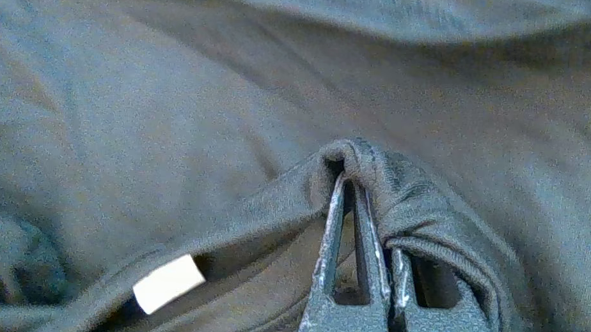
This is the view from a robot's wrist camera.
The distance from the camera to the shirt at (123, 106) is 19 centimetres.
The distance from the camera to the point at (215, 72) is 18 centimetres.
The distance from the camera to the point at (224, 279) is 14 centimetres.
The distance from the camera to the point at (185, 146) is 18 centimetres.
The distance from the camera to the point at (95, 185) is 18 centimetres.
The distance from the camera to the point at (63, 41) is 20 centimetres.
